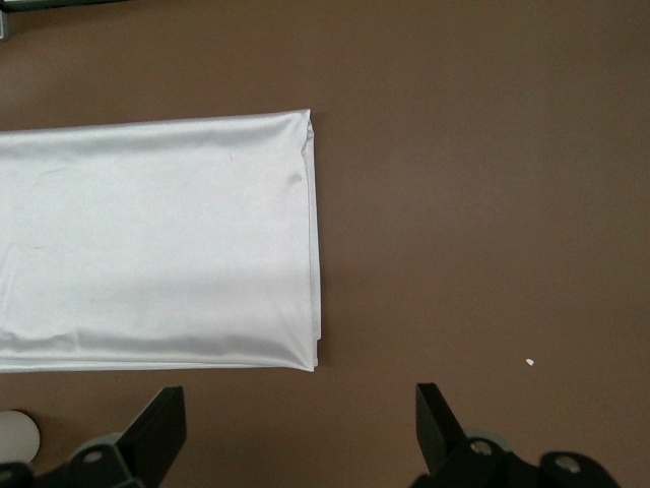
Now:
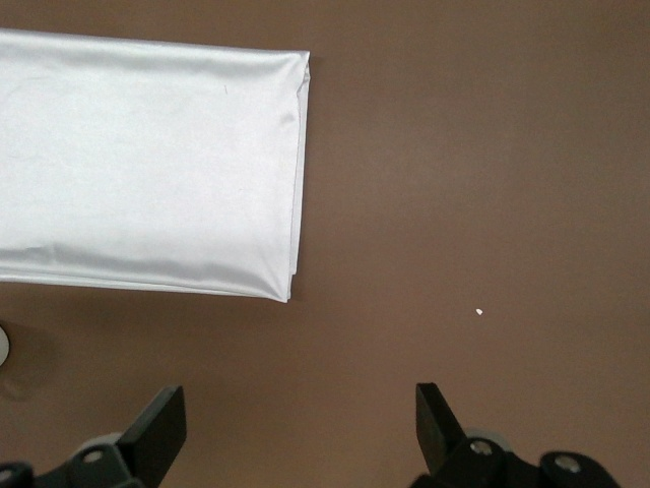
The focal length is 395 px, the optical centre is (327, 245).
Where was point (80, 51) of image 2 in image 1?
[91, 140]
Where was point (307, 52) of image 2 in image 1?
[307, 110]
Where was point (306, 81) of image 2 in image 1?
[310, 139]
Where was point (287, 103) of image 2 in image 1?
[293, 163]
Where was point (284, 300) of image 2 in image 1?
[311, 368]
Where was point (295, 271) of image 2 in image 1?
[319, 336]
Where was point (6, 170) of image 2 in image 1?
[31, 261]
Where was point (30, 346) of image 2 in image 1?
[61, 435]
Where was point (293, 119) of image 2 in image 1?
[300, 178]
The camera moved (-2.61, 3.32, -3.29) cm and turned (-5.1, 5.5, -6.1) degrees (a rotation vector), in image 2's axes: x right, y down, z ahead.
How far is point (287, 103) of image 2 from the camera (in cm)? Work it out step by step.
Same point in image 1: (293, 163)
Lens distortion: small
With the camera's turn undone = (293, 163) rotated by (5.1, -5.5, 6.1) degrees = (264, 119)
Shift in x = 264 − 287 = -23 px
Pixels from centre = 264 − 327 = -63 px
Depth = (focal length × move right − pixels from centre × move ahead) / shift = (395 × (-2.61) − (-63) × (-3.29)) / (-23) = (-1030.95 − 207.27) / (-23) = -1238.22 / (-23) = 53.8 cm
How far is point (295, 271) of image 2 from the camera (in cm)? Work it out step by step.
Same point in image 1: (319, 336)
Lens distortion: small
With the camera's turn undone = (319, 336) rotated by (5.1, -5.5, 6.1) degrees = (274, 297)
Shift in y = 297 − 271 = 26 px
Pixels from centre = 297 − 245 = 52 px
Depth = (focal length × move down − pixels from centre × move ahead) / shift = (395 × 3.32 − 52 × (-3.29)) / 26 = (1311.4 − (-171.08)) / 26 = 1482.48 / 26 = 57.0 cm
